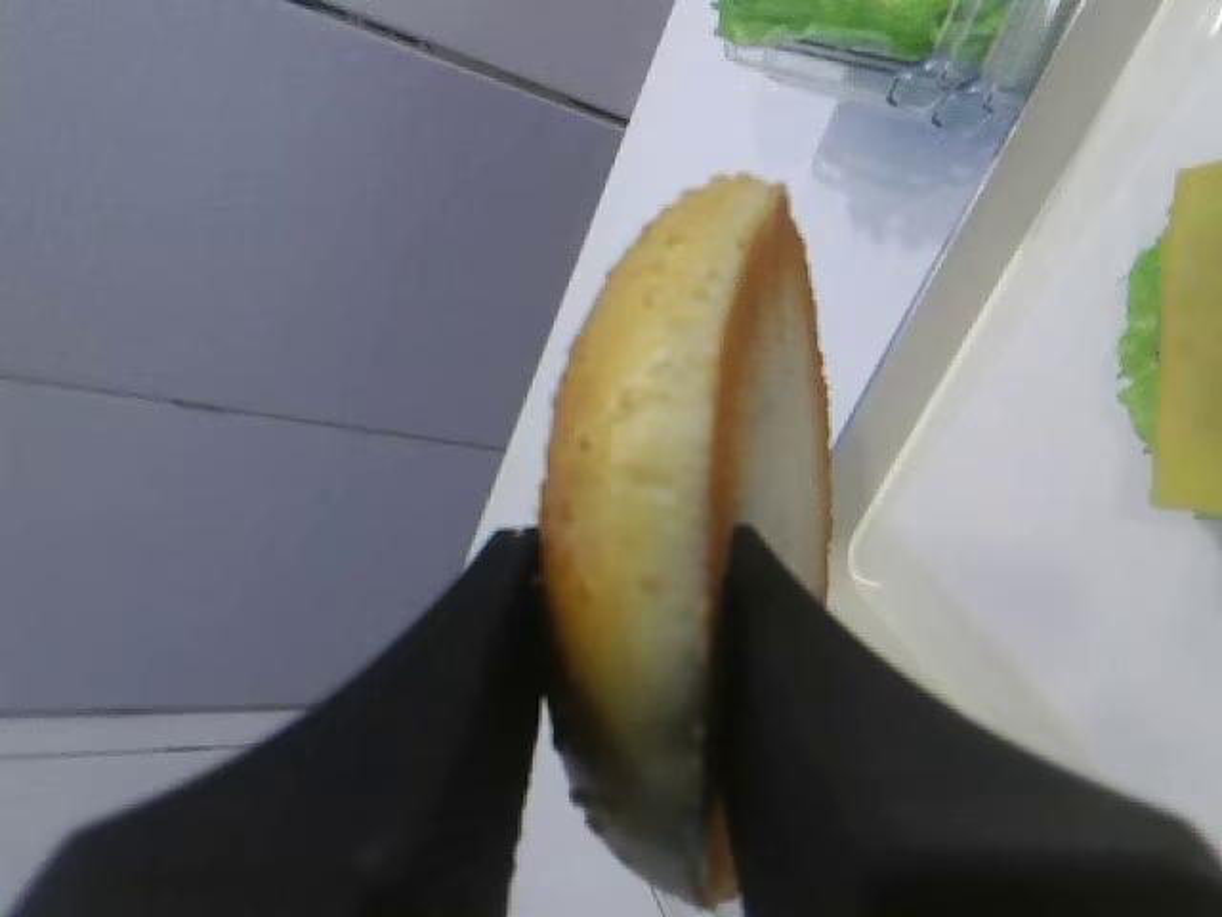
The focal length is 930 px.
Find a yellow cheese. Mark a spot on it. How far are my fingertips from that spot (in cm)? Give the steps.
Where the fingertips would meet: pixel (620, 630), depth ≈ 12.1 cm
Yellow cheese: pixel (1190, 362), depth ≈ 24.4 cm
Forward = object depth - fingertip depth = 24.4 - 12.1 = 12.3 cm
Right of the fingertips ≈ 14.8 cm
Down from the fingertips ≈ -4.2 cm
Total distance = √(forward² + right² + down²) = √(12.3² + 14.8² + (-4.2)²) = 19.7 cm
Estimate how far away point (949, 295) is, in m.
0.348
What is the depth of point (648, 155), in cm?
57.6
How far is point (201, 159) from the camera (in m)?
0.802
